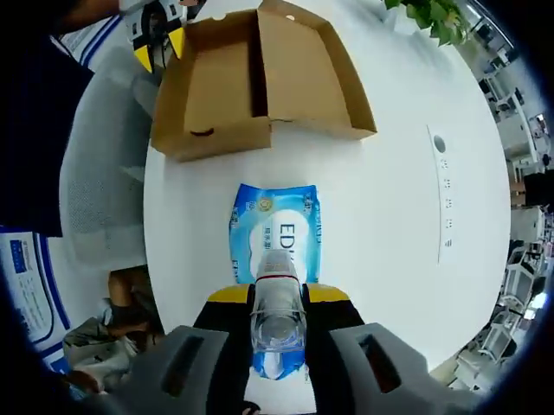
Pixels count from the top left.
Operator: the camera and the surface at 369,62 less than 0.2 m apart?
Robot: Nope
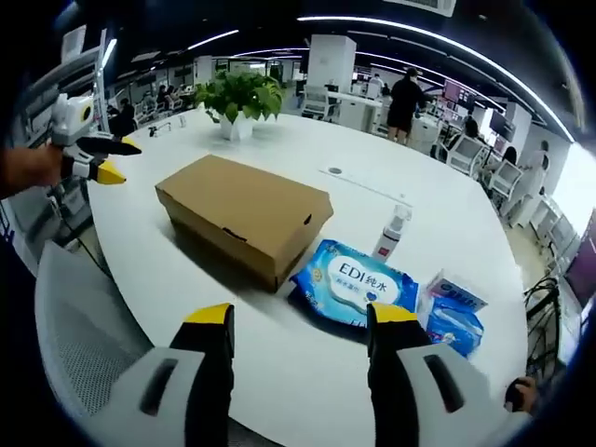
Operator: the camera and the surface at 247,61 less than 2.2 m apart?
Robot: Nope
